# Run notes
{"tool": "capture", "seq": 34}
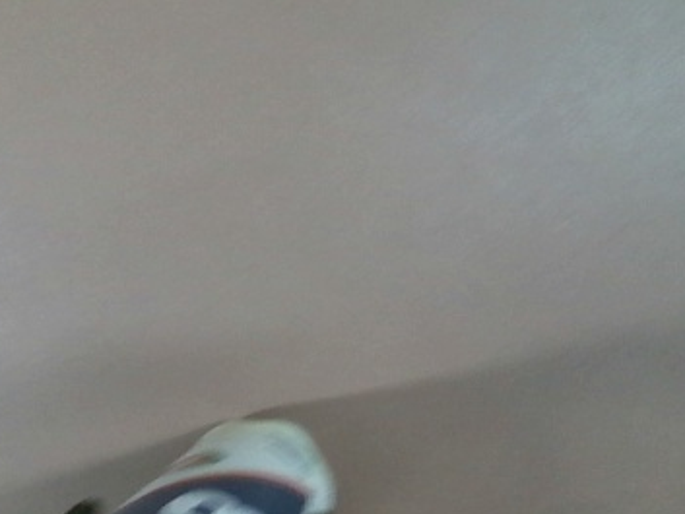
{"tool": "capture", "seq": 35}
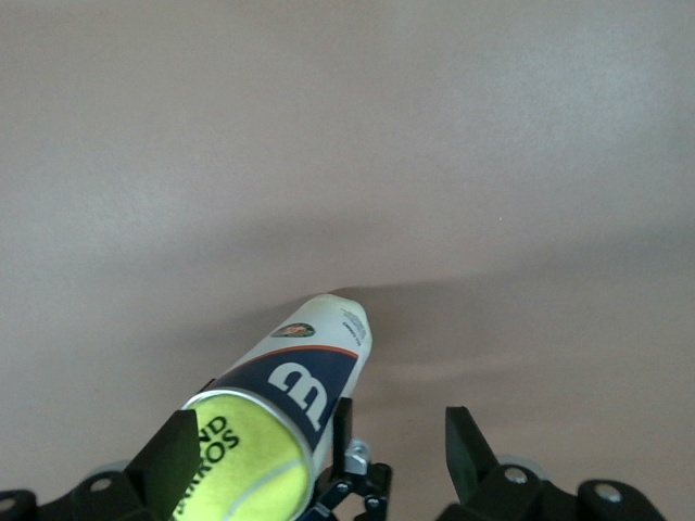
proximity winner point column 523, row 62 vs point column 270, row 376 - Point column 270, row 376
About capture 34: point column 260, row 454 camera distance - 30 centimetres
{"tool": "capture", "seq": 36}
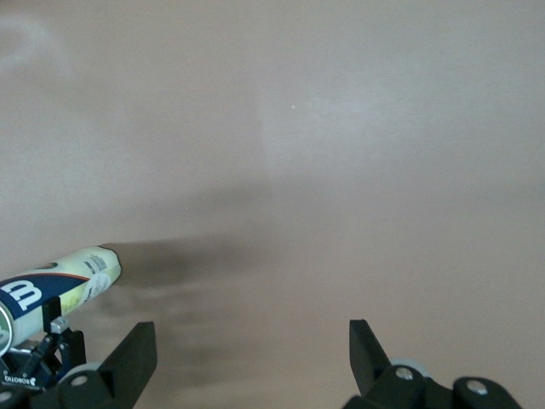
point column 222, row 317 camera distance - 56 centimetres
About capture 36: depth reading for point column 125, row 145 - 52 centimetres
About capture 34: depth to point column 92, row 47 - 39 centimetres
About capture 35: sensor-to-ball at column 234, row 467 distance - 18 centimetres
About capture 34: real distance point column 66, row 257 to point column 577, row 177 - 26 centimetres
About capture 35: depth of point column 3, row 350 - 46 centimetres
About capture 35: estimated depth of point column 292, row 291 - 40 centimetres
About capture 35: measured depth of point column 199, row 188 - 39 centimetres
